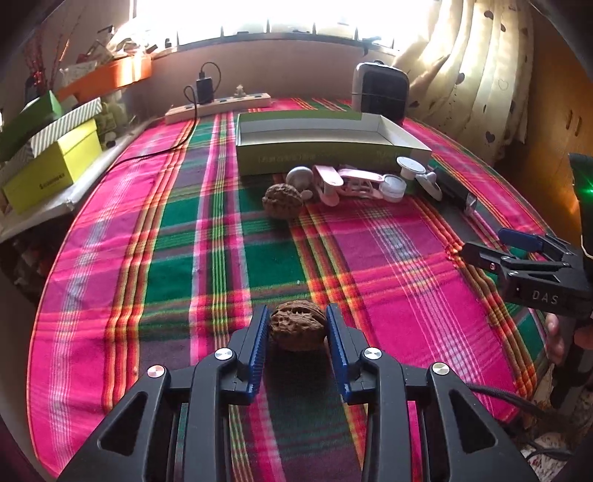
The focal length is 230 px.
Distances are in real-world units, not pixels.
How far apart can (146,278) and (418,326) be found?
185 mm

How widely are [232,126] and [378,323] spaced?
0.383 metres

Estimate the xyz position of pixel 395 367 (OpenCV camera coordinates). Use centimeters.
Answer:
(3.5, 4.0, 6.7)

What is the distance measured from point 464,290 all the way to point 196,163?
307 millimetres

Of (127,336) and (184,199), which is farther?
(184,199)

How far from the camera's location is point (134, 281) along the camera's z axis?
0.134 meters

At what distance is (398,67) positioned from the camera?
488 millimetres

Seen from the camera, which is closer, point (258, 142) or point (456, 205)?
point (456, 205)

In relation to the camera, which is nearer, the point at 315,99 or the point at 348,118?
the point at 348,118

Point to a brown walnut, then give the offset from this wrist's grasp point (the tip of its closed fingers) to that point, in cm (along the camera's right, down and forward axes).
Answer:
(298, 325), offset (0.1, -0.1, -2.9)

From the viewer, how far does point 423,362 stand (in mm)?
106

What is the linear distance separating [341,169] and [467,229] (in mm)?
145

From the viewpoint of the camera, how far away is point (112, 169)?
260 millimetres

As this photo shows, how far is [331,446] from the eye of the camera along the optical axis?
8.1cm

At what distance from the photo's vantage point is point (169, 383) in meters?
0.060

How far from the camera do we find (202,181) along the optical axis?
0.716ft

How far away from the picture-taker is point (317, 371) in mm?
109

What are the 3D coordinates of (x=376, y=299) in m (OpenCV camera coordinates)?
(0.050, 0.029, 0.135)
